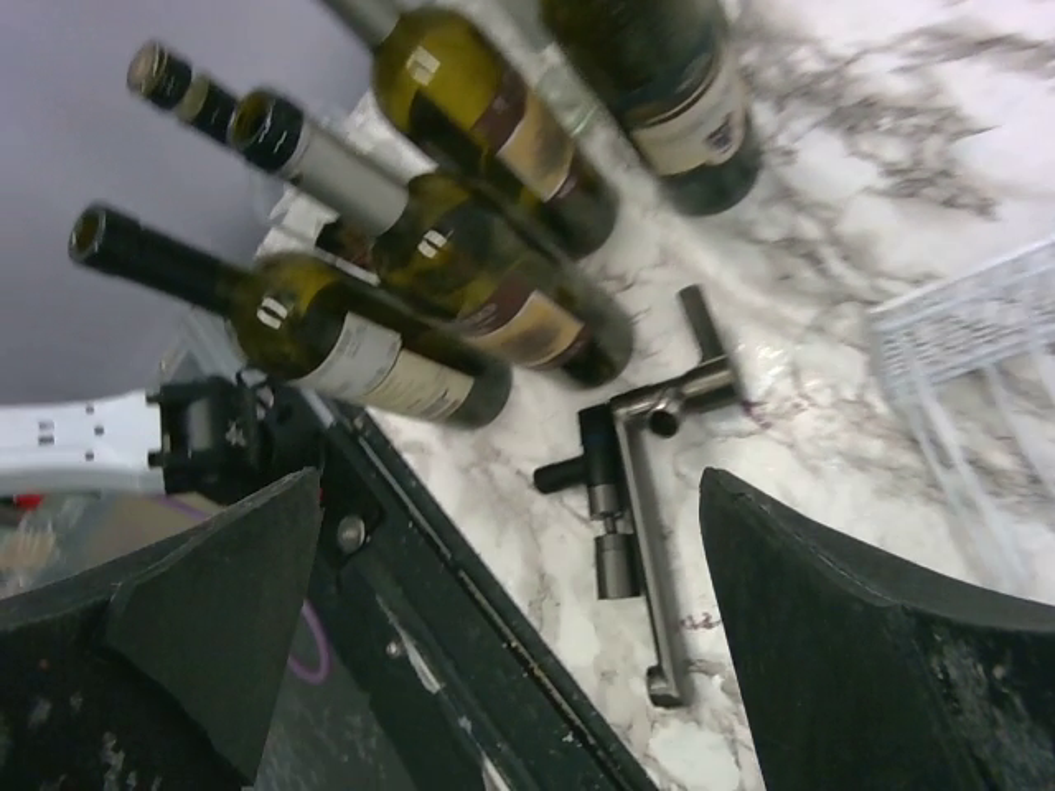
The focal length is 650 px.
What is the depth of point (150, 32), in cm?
55.9
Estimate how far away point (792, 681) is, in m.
0.095
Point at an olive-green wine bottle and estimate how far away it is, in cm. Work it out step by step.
Location: (327, 333)
Endpoints: (262, 369), (317, 258)
Span in pixels = √((317 - 262)² + (369 - 258)²) = 124 px
True span ≈ 6.7 cm
Depth = focal length × true span / span in pixels = 650 × 6.7 / 124 = 35.1 cm
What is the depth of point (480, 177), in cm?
37.8
